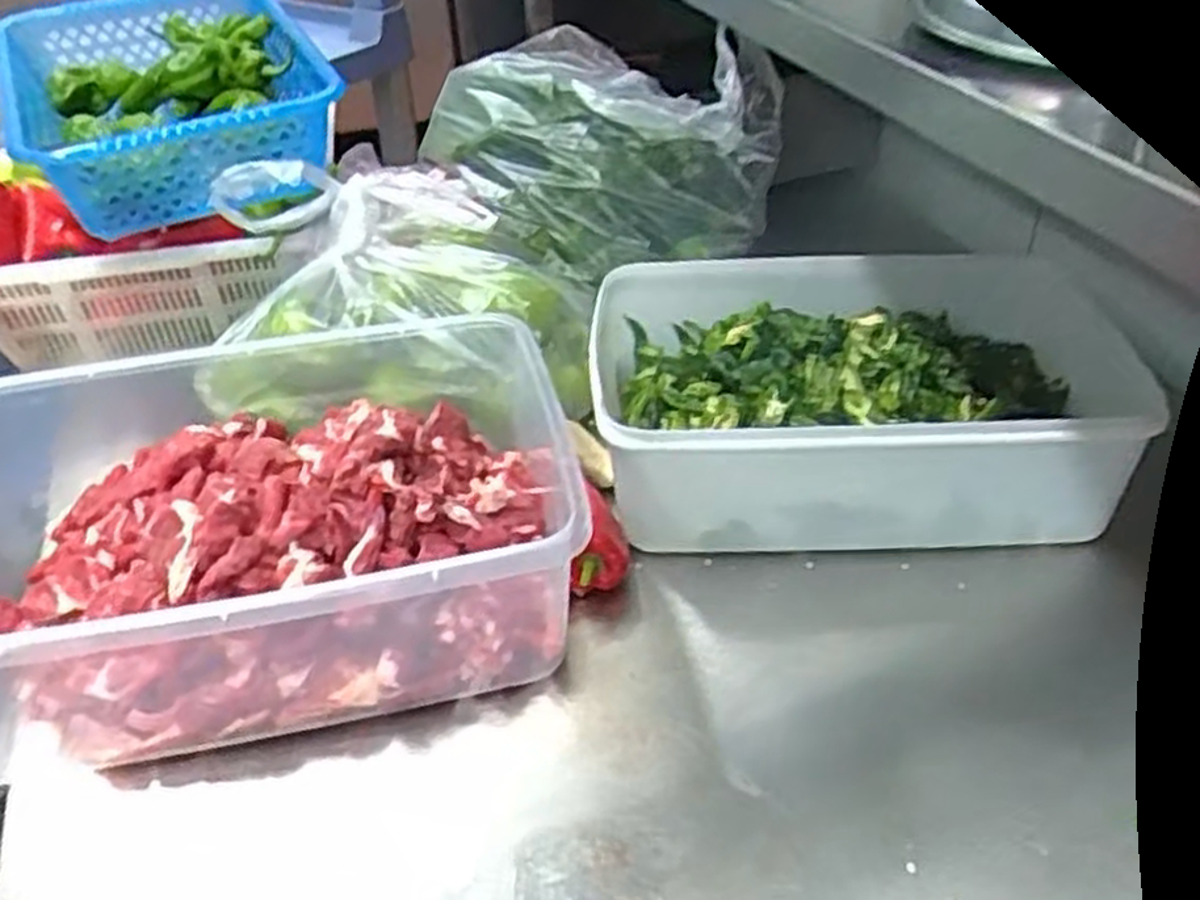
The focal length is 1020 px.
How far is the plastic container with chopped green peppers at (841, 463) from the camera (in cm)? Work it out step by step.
Edge pixels: (591, 408), (1164, 394)
Actual span ≈ 36.8 cm
Span in the image = √((1164 - 591)² + (408 - 394)²) = 573 px
Depth = focal length × actual span / span in the image = 1020 × 36.8 / 573 = 65.5 cm
